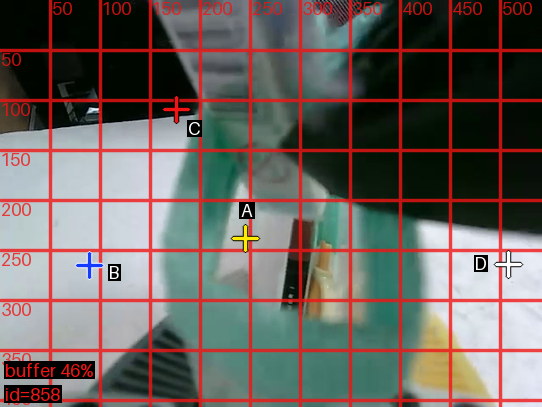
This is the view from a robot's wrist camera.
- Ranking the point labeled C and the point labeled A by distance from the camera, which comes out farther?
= point labeled C
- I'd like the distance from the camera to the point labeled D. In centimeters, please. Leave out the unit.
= 32.1
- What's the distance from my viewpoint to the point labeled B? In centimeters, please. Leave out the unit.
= 30.6
